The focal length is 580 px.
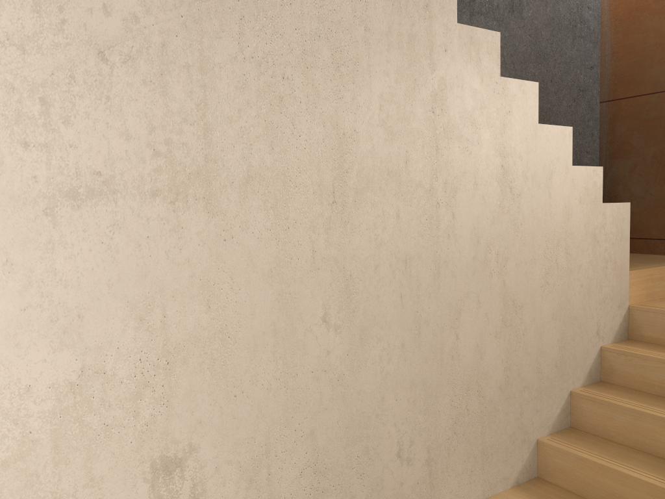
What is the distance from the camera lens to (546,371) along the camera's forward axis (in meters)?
2.68

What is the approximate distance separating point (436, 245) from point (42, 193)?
4.58 ft

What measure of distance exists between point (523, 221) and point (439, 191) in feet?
1.70

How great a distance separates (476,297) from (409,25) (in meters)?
1.10

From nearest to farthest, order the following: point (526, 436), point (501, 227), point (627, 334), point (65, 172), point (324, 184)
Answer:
point (65, 172)
point (324, 184)
point (501, 227)
point (526, 436)
point (627, 334)

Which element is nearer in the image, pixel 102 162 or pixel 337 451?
pixel 102 162

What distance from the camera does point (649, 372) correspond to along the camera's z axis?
2715mm

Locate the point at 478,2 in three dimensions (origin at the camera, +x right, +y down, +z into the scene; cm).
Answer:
(87, -147, 344)

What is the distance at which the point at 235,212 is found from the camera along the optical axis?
1783 millimetres

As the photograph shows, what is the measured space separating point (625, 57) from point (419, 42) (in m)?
2.55

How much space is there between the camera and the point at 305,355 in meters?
1.95

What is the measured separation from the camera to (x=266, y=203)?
1840 millimetres

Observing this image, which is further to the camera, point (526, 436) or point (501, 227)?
point (526, 436)

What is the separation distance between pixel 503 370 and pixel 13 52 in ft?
7.01

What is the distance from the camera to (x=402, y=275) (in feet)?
7.12

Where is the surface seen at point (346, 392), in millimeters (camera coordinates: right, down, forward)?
(50, 508, 2051)

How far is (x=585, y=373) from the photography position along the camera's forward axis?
2851 millimetres

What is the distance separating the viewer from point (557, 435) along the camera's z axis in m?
2.71

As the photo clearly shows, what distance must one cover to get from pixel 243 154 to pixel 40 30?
2.05 feet

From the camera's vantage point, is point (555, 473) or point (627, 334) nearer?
point (555, 473)

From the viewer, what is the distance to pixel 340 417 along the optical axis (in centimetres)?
204

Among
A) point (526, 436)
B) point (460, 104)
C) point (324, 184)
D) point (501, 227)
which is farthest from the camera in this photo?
point (526, 436)

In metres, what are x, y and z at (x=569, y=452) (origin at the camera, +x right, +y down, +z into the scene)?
(1.04, 0.89, 2.53)
